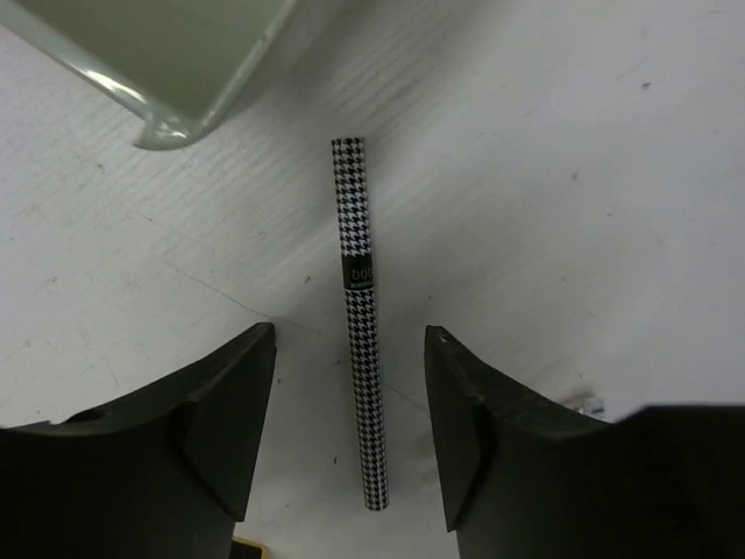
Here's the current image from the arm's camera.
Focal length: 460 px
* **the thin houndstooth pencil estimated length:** 13 centimeters
